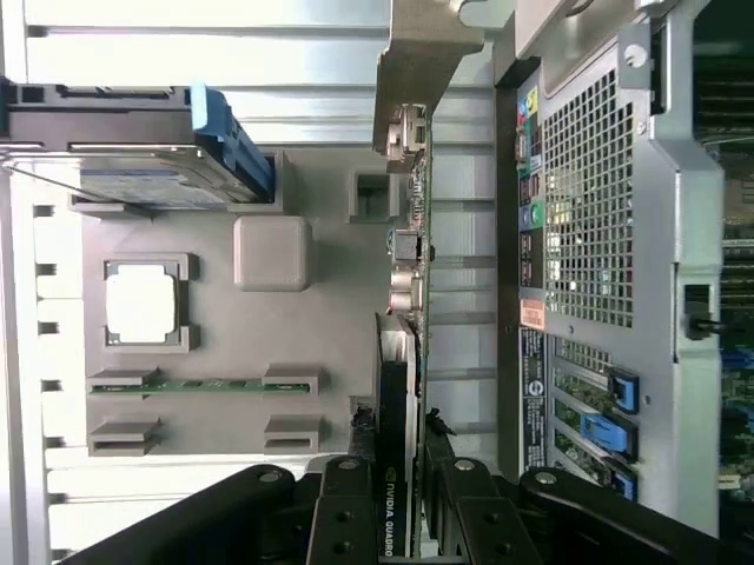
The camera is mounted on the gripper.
> Looking at the picture, what's the actual width of the grey block at (x=289, y=434), in cm? A rough figure will do. Tell me briefly.
That'd be about 4 centimeters.
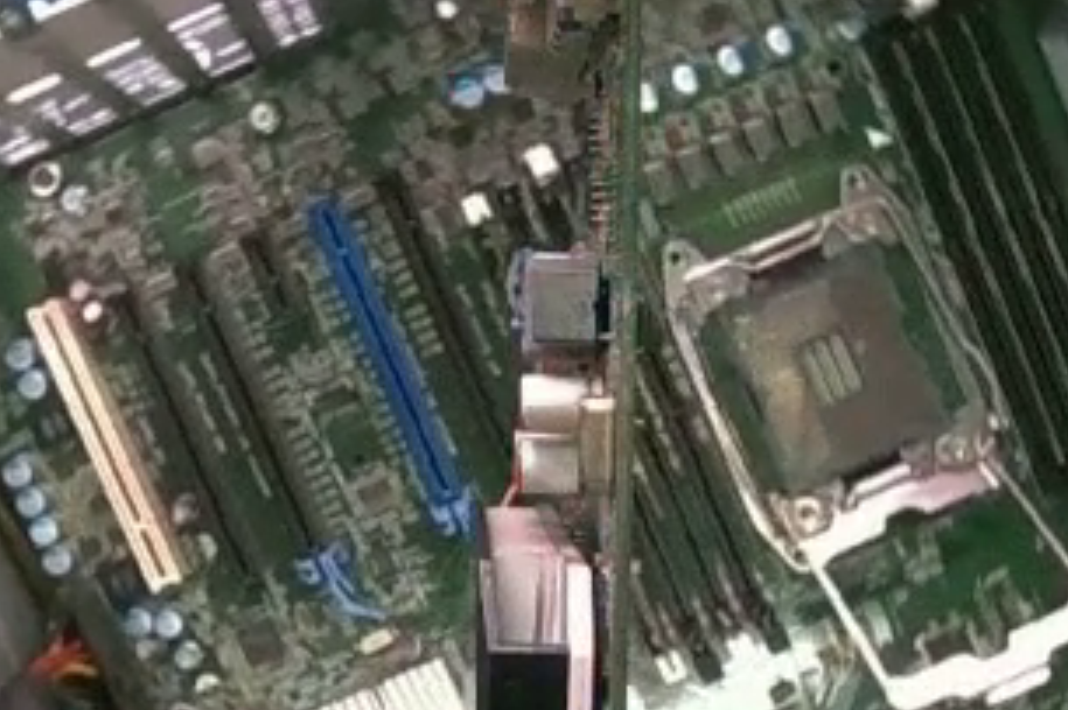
> Looking at the picture, what's the actual width of the CPU socket, in cm? A rough figure will do. Tell me briefly.
That'd be about 8 centimeters.
